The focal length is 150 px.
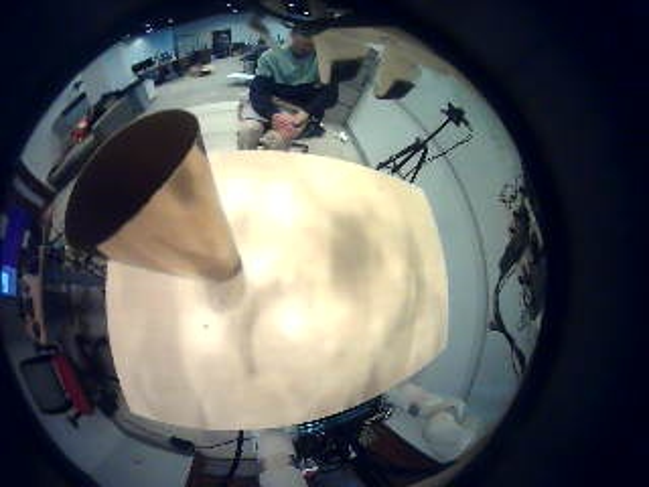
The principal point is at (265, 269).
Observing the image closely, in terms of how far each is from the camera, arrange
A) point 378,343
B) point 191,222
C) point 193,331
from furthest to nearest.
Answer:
point 378,343 > point 193,331 > point 191,222

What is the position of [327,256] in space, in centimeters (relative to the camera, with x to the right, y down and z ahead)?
(14.6, -3.3, 35.5)

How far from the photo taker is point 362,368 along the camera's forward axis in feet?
1.04

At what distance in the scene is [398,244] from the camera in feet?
1.29

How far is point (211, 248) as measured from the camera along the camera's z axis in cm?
12.1

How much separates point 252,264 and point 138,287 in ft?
0.92

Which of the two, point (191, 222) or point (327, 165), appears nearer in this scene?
point (191, 222)

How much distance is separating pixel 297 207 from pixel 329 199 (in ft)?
0.35

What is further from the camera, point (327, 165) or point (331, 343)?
point (327, 165)

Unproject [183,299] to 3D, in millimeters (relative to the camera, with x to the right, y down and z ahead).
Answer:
(-184, 64, 303)

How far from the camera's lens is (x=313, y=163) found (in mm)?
401

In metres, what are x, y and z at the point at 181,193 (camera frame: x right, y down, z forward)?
(-0.039, -0.035, 0.059)

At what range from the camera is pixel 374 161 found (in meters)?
1.15

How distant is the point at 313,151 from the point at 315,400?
185.7 centimetres

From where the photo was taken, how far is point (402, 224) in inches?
16.16

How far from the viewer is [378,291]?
0.36 m

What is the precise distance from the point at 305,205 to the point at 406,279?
39.8 centimetres

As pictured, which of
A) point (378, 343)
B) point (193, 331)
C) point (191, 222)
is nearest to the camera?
point (191, 222)

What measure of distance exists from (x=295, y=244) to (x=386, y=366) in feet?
1.48

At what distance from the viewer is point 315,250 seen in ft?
1.16

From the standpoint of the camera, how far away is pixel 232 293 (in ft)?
1.04

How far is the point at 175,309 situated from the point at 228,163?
1.338ft
